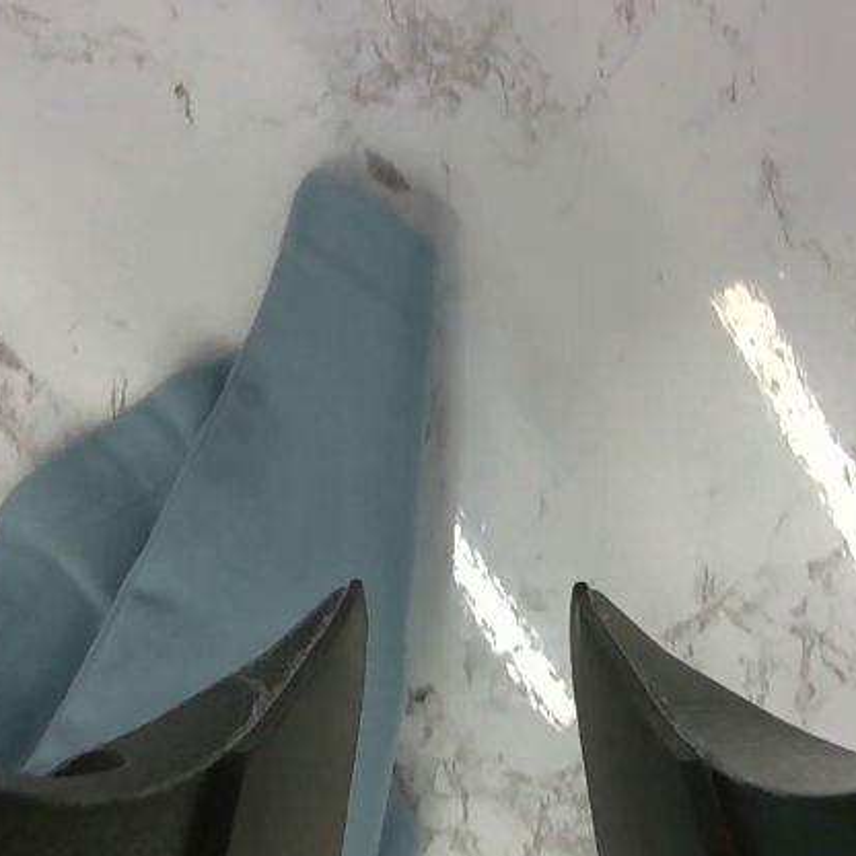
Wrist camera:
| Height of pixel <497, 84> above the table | 0.000 m. |
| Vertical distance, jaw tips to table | 0.075 m. |
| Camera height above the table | 0.207 m. |
